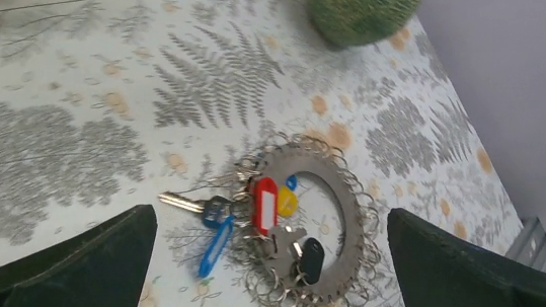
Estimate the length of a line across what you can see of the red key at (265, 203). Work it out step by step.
True size ≈ 4.5 cm
Edge pixels: (265, 177), (265, 235)
Apparent size = 235 − 177 = 58 px
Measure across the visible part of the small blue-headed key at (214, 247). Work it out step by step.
True size ≈ 4.9 cm
Edge pixels: (199, 276), (232, 217)
Apparent size = √((232 − 199)² + (276 − 217)²) = 68 px
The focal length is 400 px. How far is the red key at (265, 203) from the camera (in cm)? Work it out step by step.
Depth = focal length × true size / apparent size = 400 × 4.5 / 58 = 31.0 cm
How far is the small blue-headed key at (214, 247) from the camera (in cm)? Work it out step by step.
Depth = focal length × true size / apparent size = 400 × 4.9 / 68 = 28.8 cm
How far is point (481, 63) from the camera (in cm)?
63.9
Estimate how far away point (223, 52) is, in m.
0.36
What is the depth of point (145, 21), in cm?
31.7
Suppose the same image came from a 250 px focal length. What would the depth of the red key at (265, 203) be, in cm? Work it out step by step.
Depth = focal length × true size / apparent size = 250 × 4.5 / 58 = 19.4 cm
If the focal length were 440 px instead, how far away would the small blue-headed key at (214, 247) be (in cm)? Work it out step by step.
Depth = focal length × true size / apparent size = 440 × 4.9 / 68 = 31.7 cm
